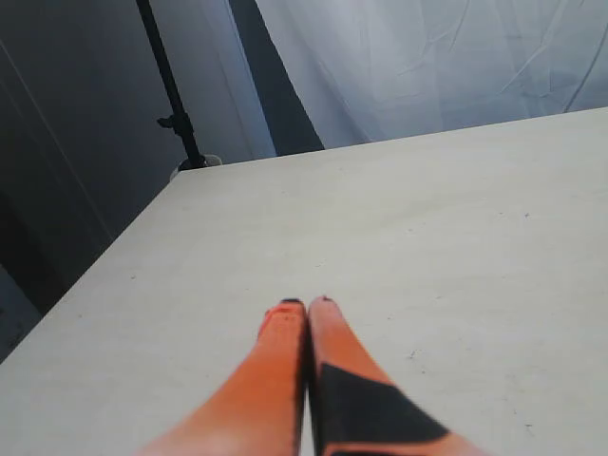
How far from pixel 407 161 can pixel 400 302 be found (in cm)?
27.2

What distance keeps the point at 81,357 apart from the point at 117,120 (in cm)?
83.7

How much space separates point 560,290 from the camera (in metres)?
0.37

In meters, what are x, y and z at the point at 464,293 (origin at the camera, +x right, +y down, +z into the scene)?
(0.134, 0.071, 0.388)

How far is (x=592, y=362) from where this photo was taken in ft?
1.01

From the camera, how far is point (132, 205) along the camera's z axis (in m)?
1.27

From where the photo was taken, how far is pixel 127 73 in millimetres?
1101

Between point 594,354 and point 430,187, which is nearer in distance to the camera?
point 594,354

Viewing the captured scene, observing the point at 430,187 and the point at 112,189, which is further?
the point at 112,189

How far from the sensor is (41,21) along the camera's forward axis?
1031 mm

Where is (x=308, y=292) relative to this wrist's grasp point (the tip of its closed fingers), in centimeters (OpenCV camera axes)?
(0.4, 4.8, 31.7)

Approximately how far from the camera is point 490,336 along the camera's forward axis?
0.34 metres

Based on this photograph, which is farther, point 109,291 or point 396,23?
point 396,23

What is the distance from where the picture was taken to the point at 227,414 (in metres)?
0.07

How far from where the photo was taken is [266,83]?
35.93 inches

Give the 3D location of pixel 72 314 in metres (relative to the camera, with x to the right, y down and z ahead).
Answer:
(-0.242, 0.114, 0.498)

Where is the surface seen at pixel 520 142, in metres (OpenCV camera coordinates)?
(0.272, -0.080, 0.588)

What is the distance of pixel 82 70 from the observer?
1089 mm

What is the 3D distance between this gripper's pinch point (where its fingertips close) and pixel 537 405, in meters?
0.24

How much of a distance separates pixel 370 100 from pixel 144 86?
61.6 cm

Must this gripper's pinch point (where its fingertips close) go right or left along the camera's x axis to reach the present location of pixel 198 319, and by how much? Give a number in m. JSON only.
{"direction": "left", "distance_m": 0.100}

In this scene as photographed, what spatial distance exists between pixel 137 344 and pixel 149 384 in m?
0.06

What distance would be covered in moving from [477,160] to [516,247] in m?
0.18

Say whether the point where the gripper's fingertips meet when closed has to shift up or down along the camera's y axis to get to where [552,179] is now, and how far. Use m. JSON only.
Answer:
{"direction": "up", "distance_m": 0.062}

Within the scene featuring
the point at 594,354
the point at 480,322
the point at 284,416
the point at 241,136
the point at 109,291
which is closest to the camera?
the point at 284,416

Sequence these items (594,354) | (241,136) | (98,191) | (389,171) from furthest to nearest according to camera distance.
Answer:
(98,191) → (241,136) → (389,171) → (594,354)

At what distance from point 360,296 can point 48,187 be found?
1.02 metres
